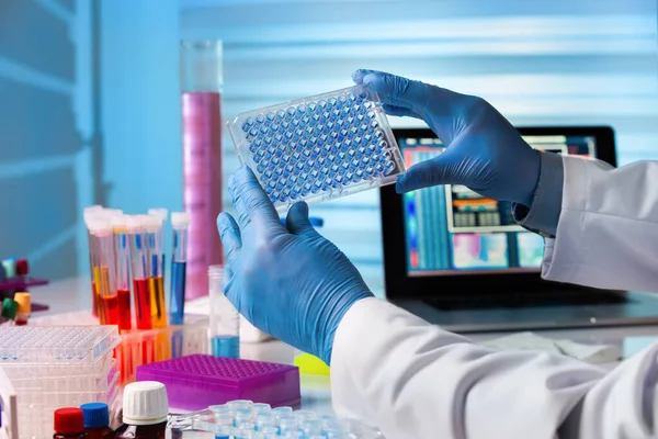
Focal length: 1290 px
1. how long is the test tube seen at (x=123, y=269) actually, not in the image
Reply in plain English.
Around 0.4ft, longest side.
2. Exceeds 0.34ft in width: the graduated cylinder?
no
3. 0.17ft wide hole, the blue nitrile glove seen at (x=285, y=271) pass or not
no
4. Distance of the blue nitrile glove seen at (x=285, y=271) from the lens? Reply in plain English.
It's about 3.2ft away.
